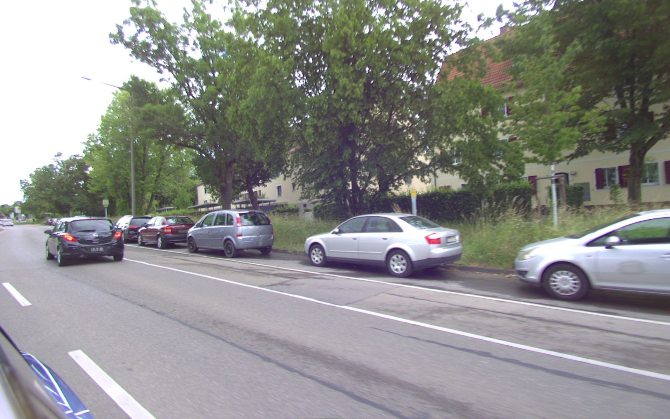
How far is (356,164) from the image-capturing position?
51.7ft

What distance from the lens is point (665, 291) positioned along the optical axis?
16.3ft

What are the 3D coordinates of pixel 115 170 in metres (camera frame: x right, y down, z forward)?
(-21.87, -3.77, 35.59)

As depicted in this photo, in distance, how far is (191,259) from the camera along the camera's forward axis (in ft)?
37.8

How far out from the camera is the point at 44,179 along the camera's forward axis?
248 feet

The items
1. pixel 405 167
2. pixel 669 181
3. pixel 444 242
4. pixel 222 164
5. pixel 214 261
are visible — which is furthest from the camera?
pixel 222 164

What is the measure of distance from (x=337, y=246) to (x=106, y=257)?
266 inches

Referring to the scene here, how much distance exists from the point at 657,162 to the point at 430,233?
20722 millimetres

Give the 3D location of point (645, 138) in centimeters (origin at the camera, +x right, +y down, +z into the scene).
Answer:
(1212, -262, 1338)

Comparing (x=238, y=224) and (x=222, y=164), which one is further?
(x=222, y=164)

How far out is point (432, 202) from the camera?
20.7 metres

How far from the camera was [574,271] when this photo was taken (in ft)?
18.3

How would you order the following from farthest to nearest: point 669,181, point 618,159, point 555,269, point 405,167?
point 618,159 → point 669,181 → point 405,167 → point 555,269

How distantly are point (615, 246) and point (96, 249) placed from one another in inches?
469

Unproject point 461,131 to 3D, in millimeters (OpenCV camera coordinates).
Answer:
(5627, -3198, 14919)

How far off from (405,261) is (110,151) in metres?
39.9

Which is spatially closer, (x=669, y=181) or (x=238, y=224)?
(x=238, y=224)

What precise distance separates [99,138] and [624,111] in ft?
148

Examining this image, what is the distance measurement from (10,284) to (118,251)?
2.86 metres

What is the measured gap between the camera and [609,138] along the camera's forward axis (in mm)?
15802

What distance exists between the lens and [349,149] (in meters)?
13.4

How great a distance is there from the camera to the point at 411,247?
762 centimetres

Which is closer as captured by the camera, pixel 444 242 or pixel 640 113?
pixel 444 242
